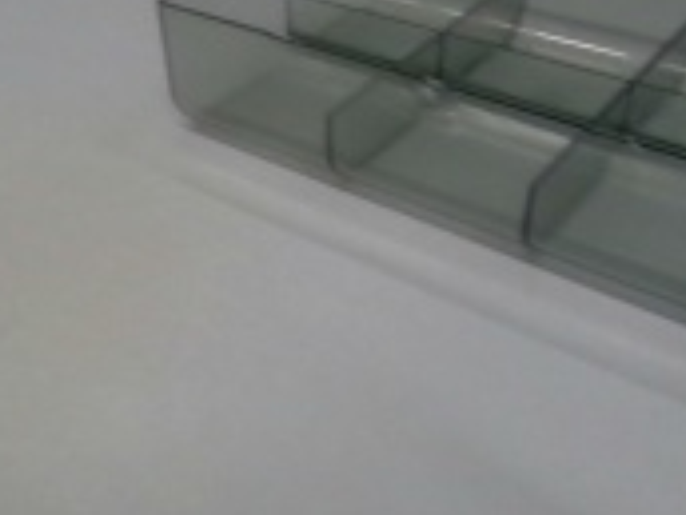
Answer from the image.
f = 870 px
Question: I want to know how far pixel (189, 165) is from the camera. No need to be exact.
Answer: I'd say 27 cm.

Question: From this vantage point, how far off is pixel (456, 233)? No need to be exact.
Answer: Close to 24 cm.

Question: delta depth pixel (265, 225) vs pixel (564, 489)? No need to be exact.
Answer: Roughly 7 cm.

Question: Could you tell me how far apart pixel (265, 225) and pixel (408, 141) really are? No need to be exact.
Answer: Close to 5 cm.

Question: Estimate the distance from the camera to pixel (321, 109). No need to be exact.
Answer: Maybe 24 cm.

